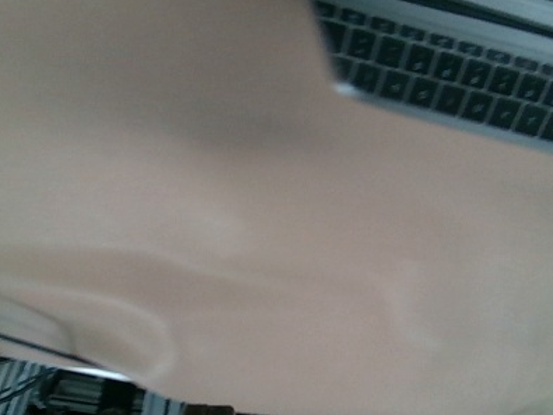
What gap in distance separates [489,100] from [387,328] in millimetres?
277

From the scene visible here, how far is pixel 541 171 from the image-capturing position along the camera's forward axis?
42.7 centimetres

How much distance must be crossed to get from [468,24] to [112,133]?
0.836 ft

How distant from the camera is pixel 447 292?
1.731ft

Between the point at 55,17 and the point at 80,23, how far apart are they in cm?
1.6

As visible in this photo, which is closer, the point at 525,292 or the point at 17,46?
the point at 17,46

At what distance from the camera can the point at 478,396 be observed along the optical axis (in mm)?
666

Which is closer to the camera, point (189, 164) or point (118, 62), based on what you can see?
point (118, 62)

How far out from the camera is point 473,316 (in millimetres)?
552

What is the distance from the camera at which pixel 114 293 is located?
21.10 inches

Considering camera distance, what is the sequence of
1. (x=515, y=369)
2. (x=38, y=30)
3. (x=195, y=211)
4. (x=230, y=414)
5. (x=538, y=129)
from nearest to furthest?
(x=230, y=414) → (x=38, y=30) → (x=538, y=129) → (x=195, y=211) → (x=515, y=369)

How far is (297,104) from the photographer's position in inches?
15.32

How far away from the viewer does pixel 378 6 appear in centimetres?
33.8

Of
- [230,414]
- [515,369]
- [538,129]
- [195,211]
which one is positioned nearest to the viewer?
[230,414]

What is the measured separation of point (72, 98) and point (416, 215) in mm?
286

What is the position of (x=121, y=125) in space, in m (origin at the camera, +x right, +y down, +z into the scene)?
(-0.116, -0.061, 0.401)

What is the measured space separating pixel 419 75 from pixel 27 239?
364 mm

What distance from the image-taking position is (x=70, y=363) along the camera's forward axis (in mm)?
629

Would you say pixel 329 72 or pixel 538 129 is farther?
pixel 538 129

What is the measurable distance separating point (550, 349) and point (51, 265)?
527 millimetres

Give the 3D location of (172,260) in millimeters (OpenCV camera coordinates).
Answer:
(-98, 49, 502)

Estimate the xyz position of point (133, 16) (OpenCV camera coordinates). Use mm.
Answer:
(-91, -121, 345)

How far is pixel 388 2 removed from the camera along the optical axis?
337 mm
